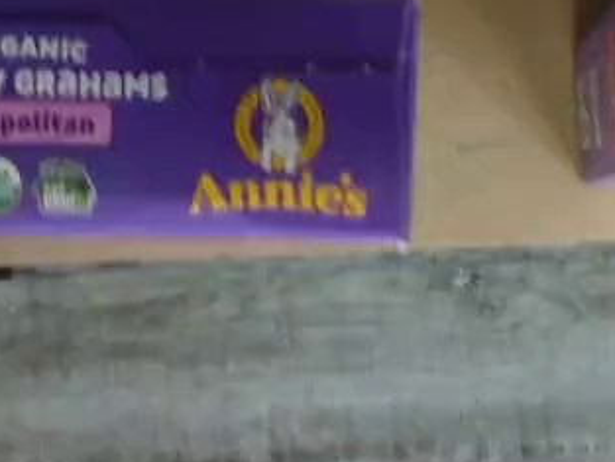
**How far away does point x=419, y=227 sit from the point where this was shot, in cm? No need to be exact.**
41 cm

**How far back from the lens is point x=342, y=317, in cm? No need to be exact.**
48 cm

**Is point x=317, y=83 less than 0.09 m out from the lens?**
No

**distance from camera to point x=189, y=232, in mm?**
212 mm

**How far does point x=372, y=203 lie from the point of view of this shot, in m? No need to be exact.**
0.21 m

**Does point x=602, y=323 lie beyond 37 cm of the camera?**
Yes

